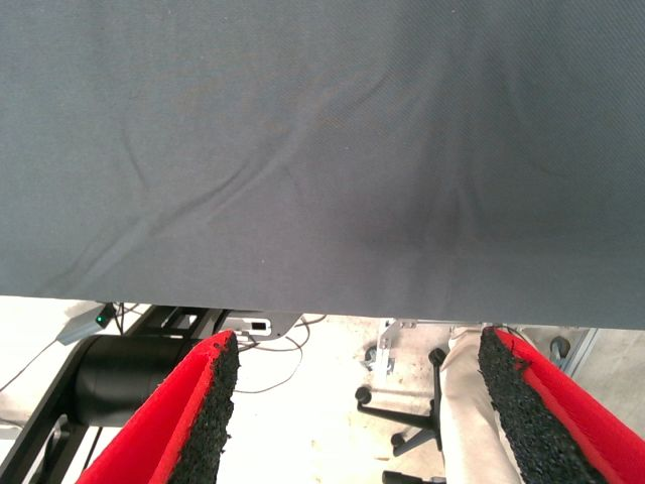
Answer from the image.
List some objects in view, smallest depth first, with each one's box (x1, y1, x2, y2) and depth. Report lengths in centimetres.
1. black cylinder: [75, 336, 197, 427]; 49.4 cm
2. black caster wheel: [355, 386, 372, 405]; 177.2 cm

